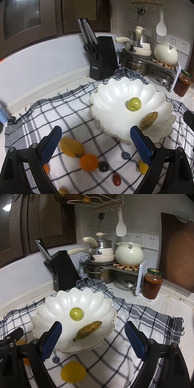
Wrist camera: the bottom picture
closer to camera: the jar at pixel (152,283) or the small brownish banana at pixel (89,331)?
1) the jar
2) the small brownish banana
2
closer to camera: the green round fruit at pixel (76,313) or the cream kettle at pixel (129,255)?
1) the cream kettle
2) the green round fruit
2
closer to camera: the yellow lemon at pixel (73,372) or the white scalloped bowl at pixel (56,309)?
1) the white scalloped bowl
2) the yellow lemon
2
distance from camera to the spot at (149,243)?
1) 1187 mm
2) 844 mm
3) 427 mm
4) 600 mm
3
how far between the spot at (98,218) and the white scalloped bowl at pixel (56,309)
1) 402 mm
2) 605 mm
2
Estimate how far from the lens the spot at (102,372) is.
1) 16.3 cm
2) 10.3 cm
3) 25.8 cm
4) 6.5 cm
1
